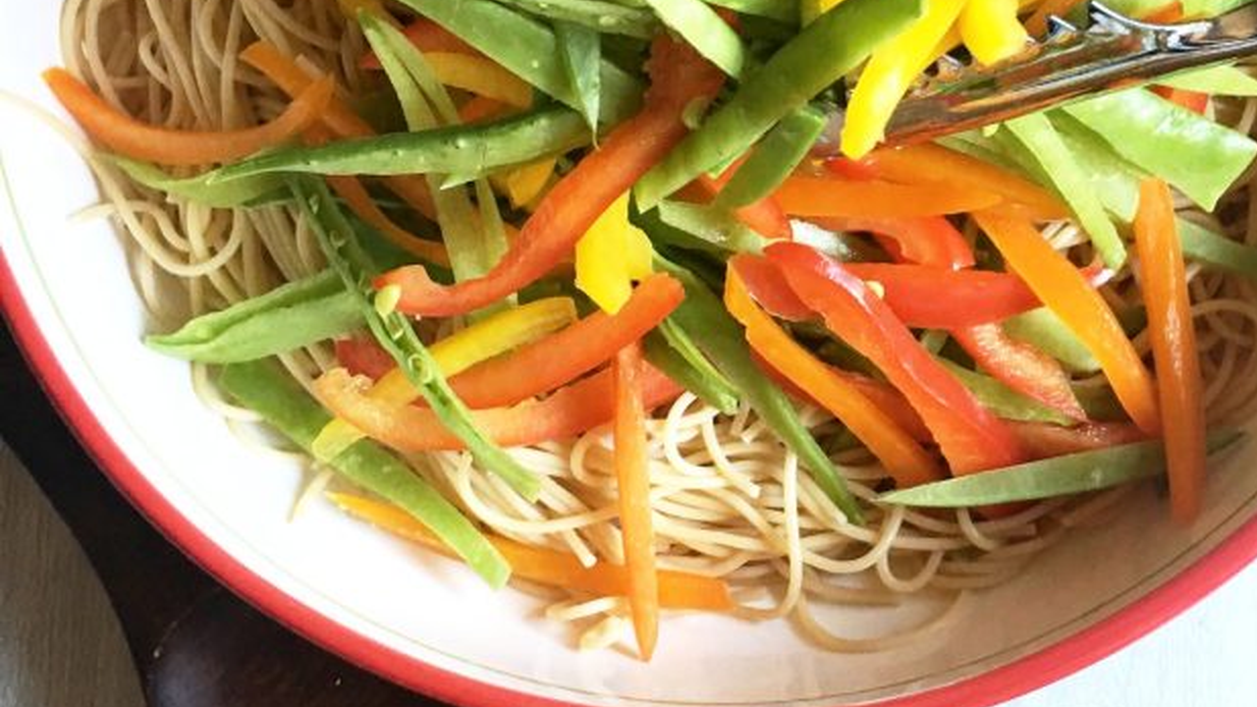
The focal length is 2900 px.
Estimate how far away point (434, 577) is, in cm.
60.5
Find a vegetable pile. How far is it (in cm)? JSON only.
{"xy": [726, 25], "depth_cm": 56.1}
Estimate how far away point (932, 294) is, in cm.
57.9
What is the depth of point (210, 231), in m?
0.614
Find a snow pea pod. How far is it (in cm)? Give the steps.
Position in the image: (406, 153)
Edges: (184, 186), (585, 127)
Span in pixels = √((585 − 184)² + (186 − 127)²) = 405 px
Physical span ≈ 8.0 cm
Distance from the camera = focal length × physical span / span in pixels = 2900 × 8.0 / 405 = 57.3 cm
